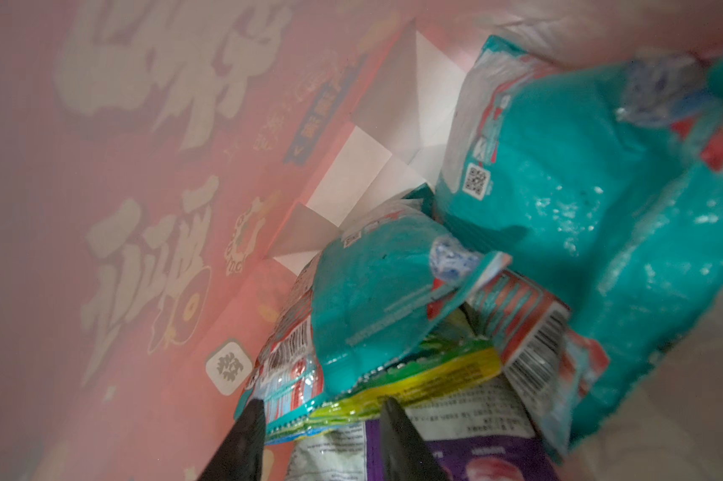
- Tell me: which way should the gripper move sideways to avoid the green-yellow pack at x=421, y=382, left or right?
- Left.
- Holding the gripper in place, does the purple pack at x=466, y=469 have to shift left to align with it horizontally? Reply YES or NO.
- YES.
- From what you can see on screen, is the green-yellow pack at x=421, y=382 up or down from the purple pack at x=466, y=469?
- Up.
